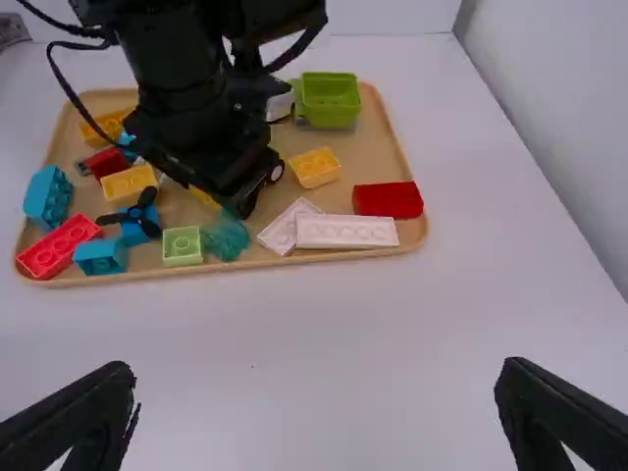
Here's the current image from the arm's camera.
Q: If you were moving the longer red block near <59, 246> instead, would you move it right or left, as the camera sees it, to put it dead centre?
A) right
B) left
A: A) right
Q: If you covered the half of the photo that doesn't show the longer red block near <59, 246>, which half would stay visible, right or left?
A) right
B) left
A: B) left
